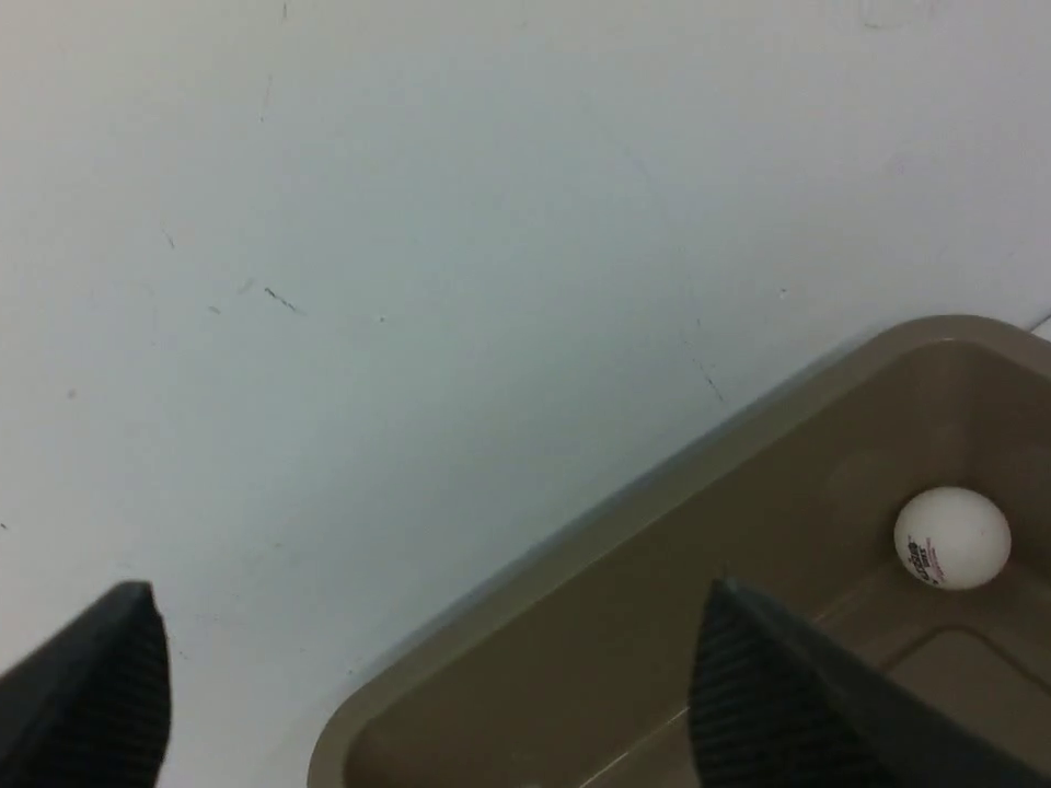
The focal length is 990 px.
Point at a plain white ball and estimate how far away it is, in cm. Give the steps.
Pixel: (953, 537)
Edges: (953, 487), (953, 589)
Apparent size = 589 - 487 = 102 px
True size: about 3.9 cm
Distance = focal length * true size / apparent size = 990 * 3.9 / 102 = 37.9 cm
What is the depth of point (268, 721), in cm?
38.4
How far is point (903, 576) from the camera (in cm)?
41.1
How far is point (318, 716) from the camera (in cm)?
39.5
